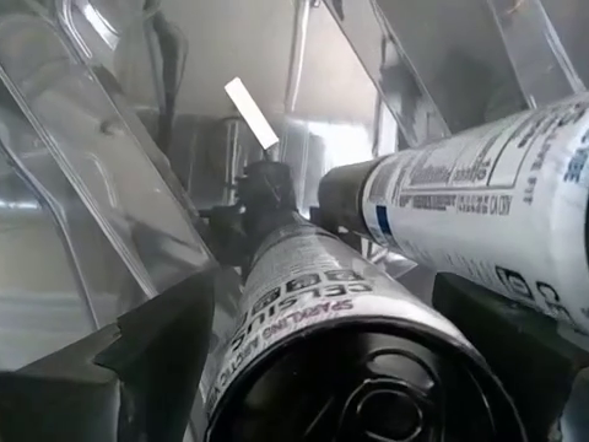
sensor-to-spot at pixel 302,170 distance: 22.3 centimeters
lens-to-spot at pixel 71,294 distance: 21.6 centimeters
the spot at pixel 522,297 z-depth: 8.5 centimeters
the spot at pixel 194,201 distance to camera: 21.9 centimeters
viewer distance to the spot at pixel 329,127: 22.2 centimeters
